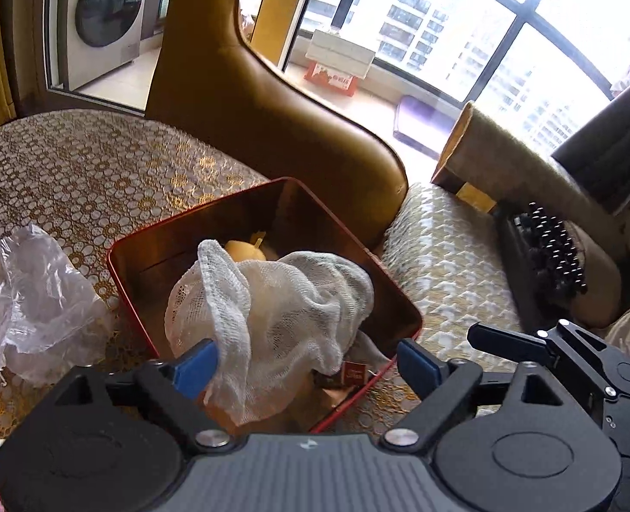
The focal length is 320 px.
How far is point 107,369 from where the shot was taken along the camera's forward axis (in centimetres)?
19.4

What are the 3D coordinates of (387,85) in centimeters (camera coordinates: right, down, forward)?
(50.8, -119.3, 198.4)

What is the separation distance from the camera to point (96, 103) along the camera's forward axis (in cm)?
92.2

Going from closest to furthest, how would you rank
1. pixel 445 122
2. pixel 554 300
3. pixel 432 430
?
pixel 432 430
pixel 554 300
pixel 445 122

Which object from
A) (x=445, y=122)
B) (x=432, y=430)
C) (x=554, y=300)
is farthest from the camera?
(x=445, y=122)

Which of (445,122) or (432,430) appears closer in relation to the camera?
(432,430)

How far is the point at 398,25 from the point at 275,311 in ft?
7.551

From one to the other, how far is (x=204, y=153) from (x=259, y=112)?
254mm

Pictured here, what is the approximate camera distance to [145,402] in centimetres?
7.4

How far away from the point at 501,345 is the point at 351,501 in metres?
0.169

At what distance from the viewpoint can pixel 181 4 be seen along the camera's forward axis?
45.3cm

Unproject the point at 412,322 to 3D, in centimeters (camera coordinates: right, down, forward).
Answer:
(7.8, 5.3, 24.5)

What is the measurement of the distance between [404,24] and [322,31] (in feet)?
1.943

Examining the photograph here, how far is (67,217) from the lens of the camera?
0.833 feet

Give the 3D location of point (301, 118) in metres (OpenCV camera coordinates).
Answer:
(-0.025, -0.265, 0.580)

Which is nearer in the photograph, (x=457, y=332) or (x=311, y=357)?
(x=311, y=357)

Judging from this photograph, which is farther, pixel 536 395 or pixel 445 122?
pixel 445 122

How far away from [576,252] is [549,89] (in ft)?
6.844

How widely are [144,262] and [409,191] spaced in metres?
0.541

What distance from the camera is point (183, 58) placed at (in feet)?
1.759

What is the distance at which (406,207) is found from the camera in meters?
0.610

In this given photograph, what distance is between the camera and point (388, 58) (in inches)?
76.15

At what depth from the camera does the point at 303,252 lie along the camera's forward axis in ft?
0.776
